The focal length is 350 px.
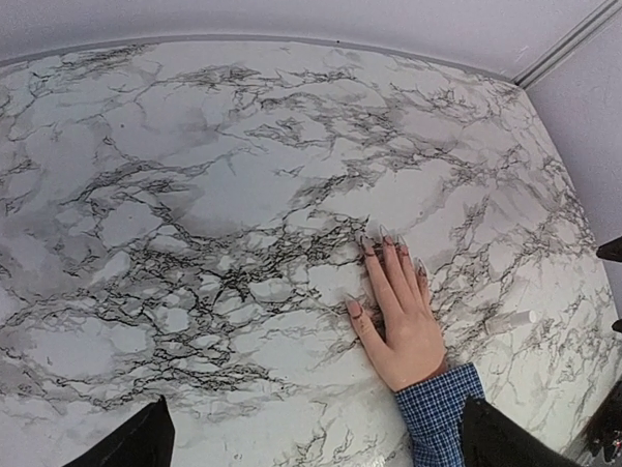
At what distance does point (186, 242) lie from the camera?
30.3 centimetres

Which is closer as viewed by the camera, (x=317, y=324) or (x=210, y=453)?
(x=210, y=453)

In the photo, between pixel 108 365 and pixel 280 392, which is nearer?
pixel 108 365

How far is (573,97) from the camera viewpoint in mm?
620

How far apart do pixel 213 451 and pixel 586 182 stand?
874 mm

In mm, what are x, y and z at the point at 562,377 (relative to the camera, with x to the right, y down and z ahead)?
(396, 223, 419)

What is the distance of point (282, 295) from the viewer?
31.7 centimetres

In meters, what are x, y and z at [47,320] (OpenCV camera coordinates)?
(-0.226, 0.072, 0.233)

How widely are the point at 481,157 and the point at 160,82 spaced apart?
1.558 feet

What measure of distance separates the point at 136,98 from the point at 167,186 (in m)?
0.119

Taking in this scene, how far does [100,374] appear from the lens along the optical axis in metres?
0.237

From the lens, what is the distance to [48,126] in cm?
28.6

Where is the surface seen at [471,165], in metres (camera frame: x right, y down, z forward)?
(0.244, -0.105, 0.490)

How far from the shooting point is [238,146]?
357mm

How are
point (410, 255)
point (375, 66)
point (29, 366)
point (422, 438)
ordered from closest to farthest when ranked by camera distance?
point (29, 366) < point (422, 438) < point (410, 255) < point (375, 66)

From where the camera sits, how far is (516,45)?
1.959 ft

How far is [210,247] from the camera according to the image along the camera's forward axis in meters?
0.310

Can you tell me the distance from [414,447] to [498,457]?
281 millimetres

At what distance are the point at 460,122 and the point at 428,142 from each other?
0.347ft

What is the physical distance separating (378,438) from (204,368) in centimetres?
18.1

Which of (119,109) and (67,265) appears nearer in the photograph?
(67,265)

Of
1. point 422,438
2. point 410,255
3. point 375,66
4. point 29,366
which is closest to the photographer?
point 29,366

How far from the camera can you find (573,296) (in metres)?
0.493
